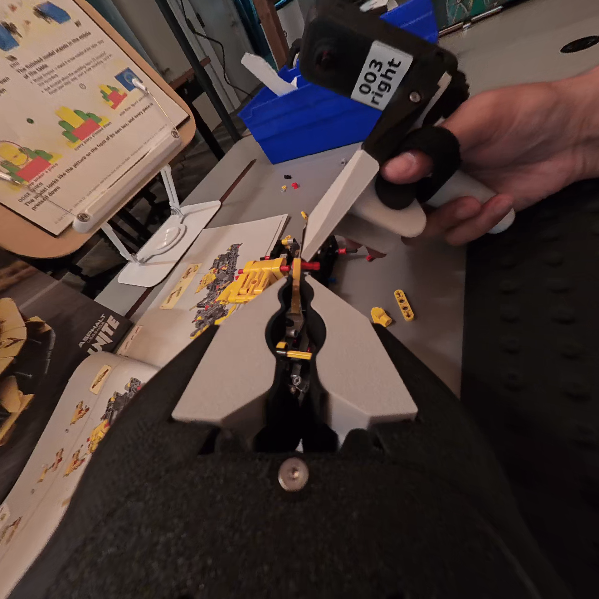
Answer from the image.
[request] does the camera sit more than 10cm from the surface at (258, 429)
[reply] nope
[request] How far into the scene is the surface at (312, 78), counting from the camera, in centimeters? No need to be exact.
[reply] 20cm
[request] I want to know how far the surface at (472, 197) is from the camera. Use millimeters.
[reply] 167mm
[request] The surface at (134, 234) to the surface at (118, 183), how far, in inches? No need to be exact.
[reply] 91in
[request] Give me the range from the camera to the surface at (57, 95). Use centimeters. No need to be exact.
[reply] 33cm
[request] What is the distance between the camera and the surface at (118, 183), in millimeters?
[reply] 345mm
